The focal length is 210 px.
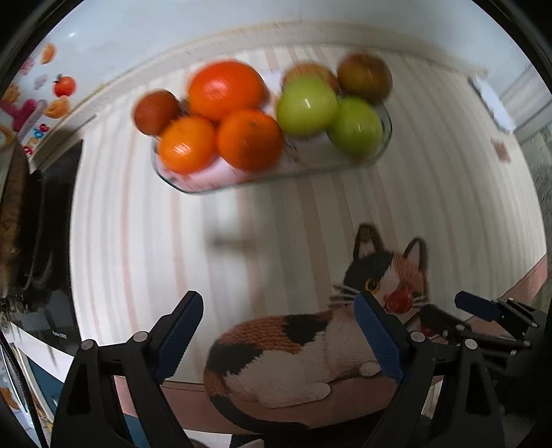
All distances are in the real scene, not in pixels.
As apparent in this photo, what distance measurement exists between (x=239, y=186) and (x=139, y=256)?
0.470ft

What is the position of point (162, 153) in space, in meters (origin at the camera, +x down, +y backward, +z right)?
(-0.076, -0.171, -0.109)

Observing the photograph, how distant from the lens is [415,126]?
22.4 cm

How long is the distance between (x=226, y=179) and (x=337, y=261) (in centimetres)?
13.5

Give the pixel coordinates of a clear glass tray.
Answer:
[311, 169]

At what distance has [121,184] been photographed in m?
0.227

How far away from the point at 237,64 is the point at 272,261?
0.207 metres

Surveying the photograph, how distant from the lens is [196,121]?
172mm

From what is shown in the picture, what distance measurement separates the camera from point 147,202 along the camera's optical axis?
22.0cm

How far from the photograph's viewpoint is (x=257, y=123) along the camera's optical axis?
6.55 inches

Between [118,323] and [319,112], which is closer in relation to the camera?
[319,112]

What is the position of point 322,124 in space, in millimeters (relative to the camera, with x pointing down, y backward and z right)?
(-92, -161, 38)

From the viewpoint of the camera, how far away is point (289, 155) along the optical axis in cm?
21.1

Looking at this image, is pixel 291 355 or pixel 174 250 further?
pixel 174 250

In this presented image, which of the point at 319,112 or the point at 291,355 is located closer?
the point at 319,112

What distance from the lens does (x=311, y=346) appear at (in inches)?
7.38

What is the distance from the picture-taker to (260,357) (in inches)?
7.38

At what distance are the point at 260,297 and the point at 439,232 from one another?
0.719 feet
